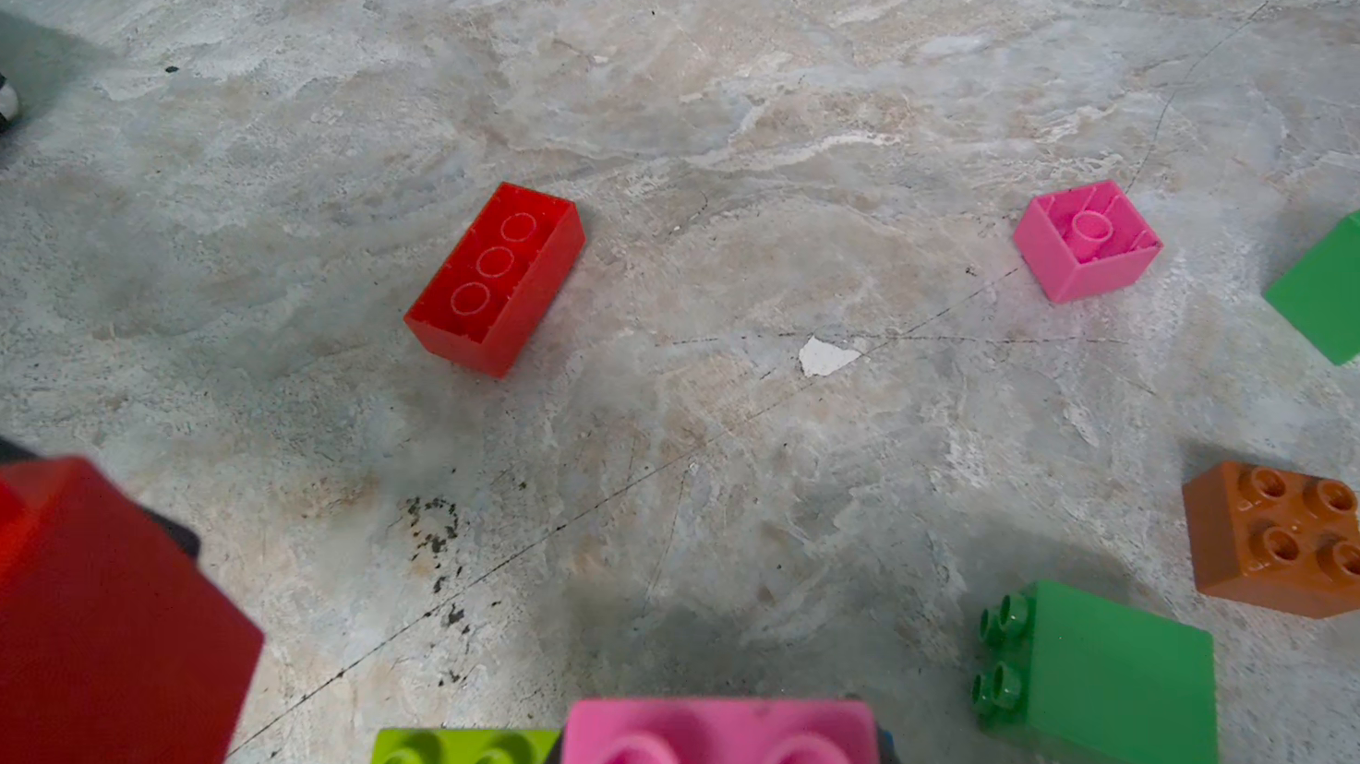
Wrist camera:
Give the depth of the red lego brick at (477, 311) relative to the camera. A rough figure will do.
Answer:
21 cm from the camera.
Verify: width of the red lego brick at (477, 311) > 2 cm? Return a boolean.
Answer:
true
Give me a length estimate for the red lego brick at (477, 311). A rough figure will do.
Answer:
That's around 7 cm.
